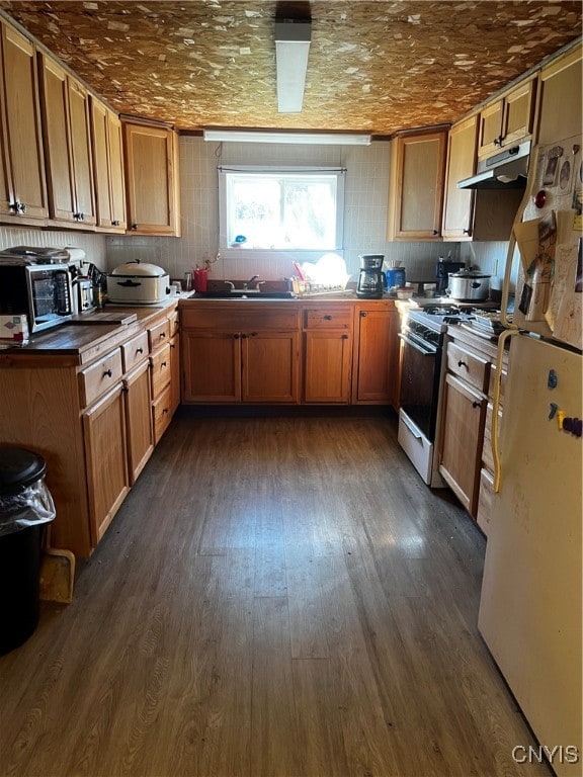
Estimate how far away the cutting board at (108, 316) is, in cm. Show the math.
Opposite edges: (72, 317), (137, 317)
Actual span ≈ 32.1 cm
Span in pixels = 137 − 72 = 65 px
Focal length ≈ 540 px
Depth = focal length × actual span ÷ span in pixels = 540 × 32.1 ÷ 65 = 266.7 cm
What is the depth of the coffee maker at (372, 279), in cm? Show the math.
Opposite edges: (372, 254), (372, 299)
Actual span ≈ 34.4 cm
Span in pixels = 299 − 254 = 45 px
Depth = focal length × actual span ÷ span in pixels = 540 × 34.4 ÷ 45 = 412.8 cm
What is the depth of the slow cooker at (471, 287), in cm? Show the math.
Opposite edges: (447, 286), (490, 286)
Actual span ≈ 29.3 cm
Span in pixels = 490 − 447 = 43 px
Depth = focal length × actual span ÷ span in pixels = 540 × 29.3 ÷ 43 = 368.0 cm
